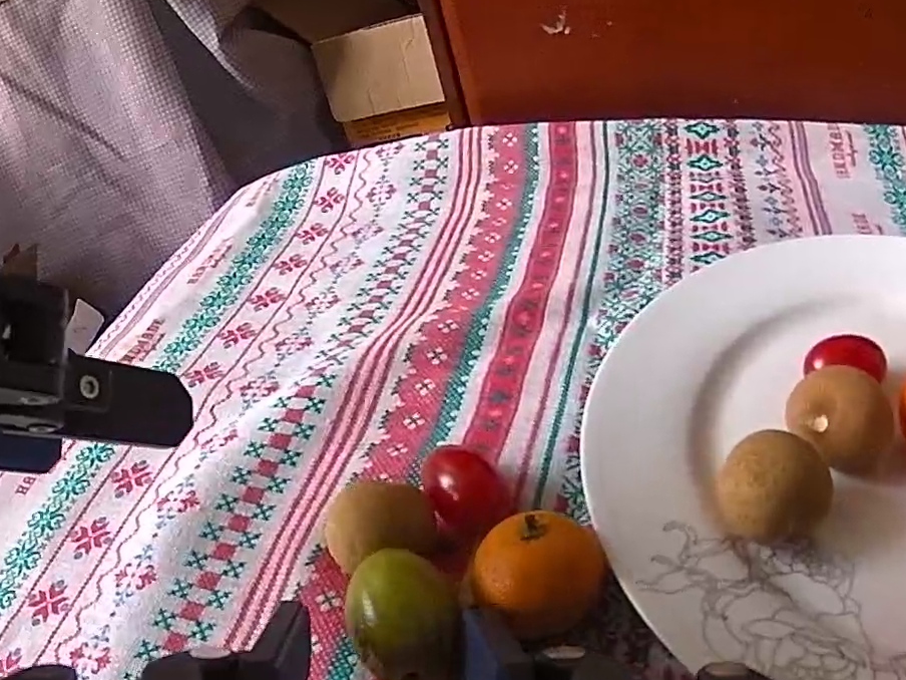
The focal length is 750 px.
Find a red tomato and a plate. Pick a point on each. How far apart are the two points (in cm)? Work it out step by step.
Red tomato: at (462, 487), depth ≈ 19.5 cm
Plate: at (869, 619), depth ≈ 14.1 cm
Gap across the image ≈ 9.5 cm
Depth gap = 19.5 − 14.1 = 5.4 cm
Distance = √(gap across the image² + depth gap²) = √(9.5² + 5.4²) = 10.9 cm
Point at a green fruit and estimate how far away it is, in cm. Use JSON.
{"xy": [401, 610], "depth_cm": 16.2}
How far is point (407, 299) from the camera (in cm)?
30.1
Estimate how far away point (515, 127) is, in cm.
34.9
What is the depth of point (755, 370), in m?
0.21
